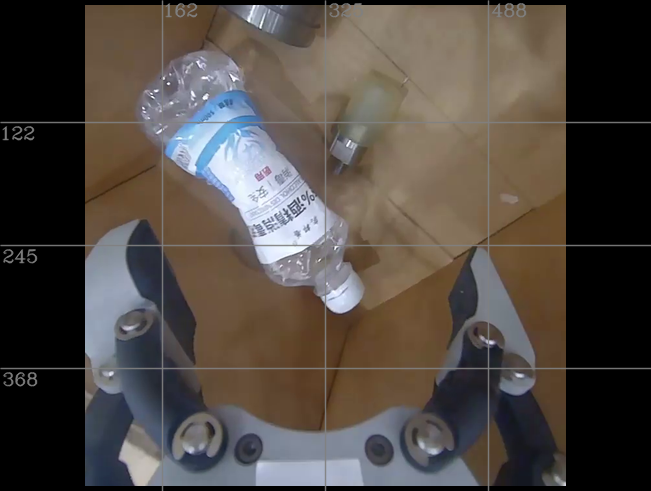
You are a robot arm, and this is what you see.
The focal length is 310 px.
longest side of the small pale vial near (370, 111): 6.4 cm
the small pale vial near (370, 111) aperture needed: 2.8 cm
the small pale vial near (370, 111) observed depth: 17.9 cm
